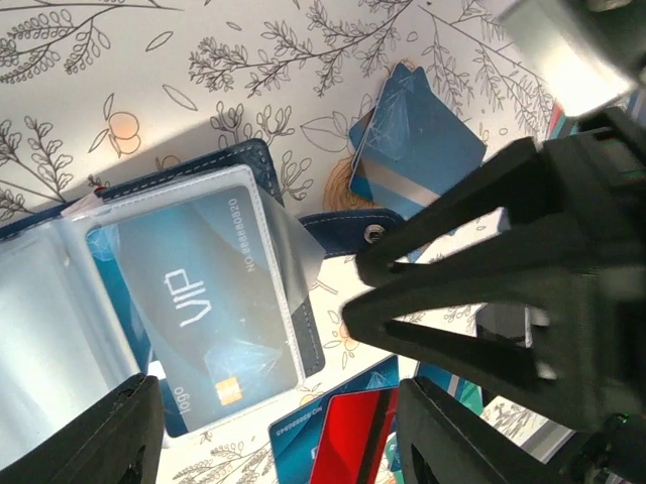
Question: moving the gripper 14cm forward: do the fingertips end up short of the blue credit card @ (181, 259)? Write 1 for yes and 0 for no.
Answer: 0

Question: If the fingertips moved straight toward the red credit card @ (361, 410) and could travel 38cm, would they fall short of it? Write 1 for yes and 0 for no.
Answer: 0

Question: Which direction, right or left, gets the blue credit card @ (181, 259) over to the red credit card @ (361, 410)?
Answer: Right

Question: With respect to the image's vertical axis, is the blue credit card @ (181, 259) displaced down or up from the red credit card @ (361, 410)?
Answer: Up

